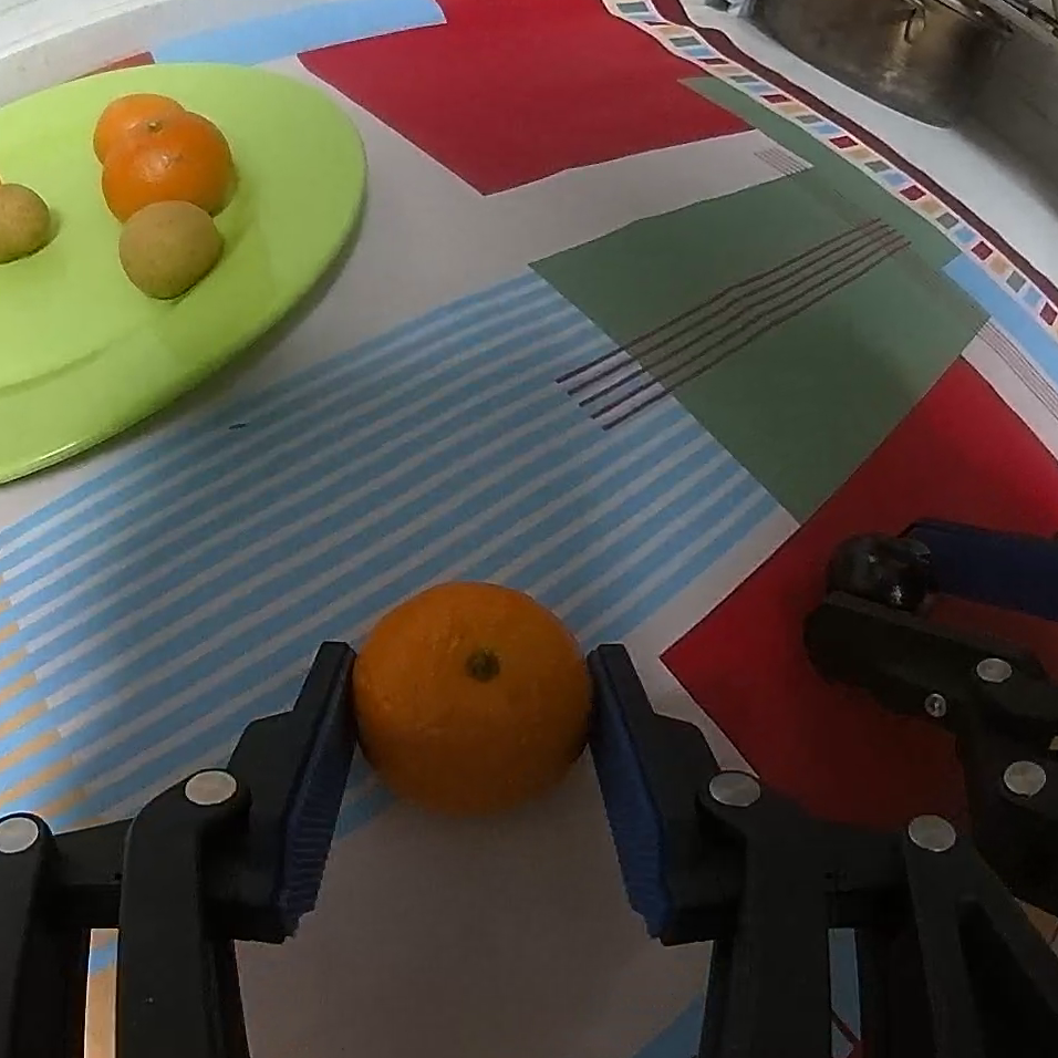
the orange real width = 3.6 centimetres
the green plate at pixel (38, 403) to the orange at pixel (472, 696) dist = 12.4 centimetres
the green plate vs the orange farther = the green plate
